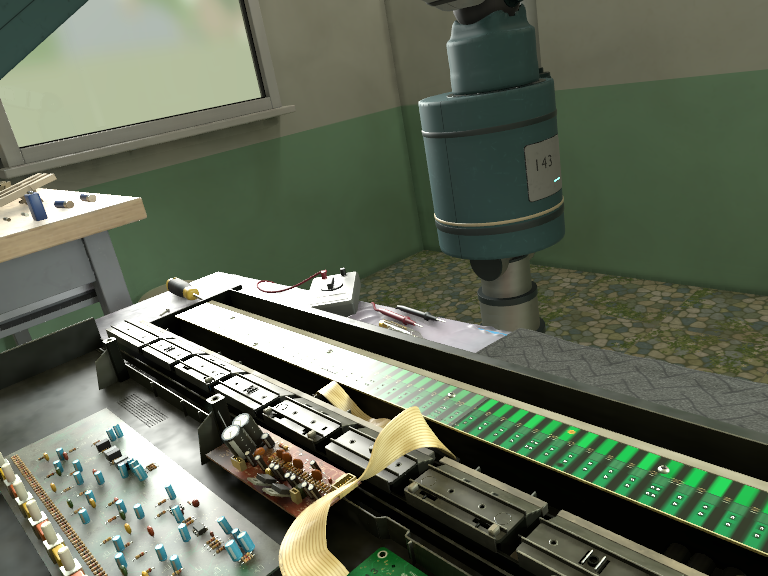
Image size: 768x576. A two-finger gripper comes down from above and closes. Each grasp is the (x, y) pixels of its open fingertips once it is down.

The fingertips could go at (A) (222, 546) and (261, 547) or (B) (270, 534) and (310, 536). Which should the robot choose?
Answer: A

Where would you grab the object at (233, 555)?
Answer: [[217, 548], [265, 547]]

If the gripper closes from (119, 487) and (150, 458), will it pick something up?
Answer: Yes

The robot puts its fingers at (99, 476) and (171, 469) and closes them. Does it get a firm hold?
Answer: No

